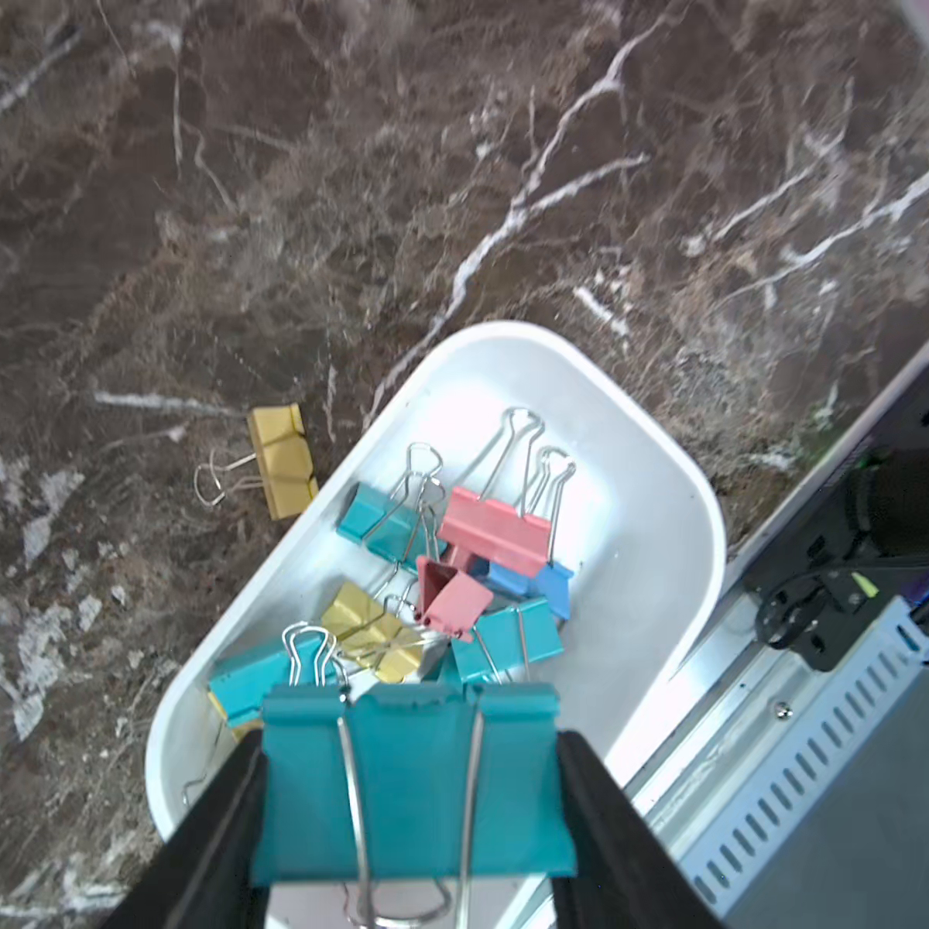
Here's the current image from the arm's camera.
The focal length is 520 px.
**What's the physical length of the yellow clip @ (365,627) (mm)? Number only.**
51

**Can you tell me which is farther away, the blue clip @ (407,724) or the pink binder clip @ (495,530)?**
pink binder clip

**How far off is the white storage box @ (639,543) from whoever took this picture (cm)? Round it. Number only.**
28

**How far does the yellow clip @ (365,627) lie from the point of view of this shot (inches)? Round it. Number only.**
10

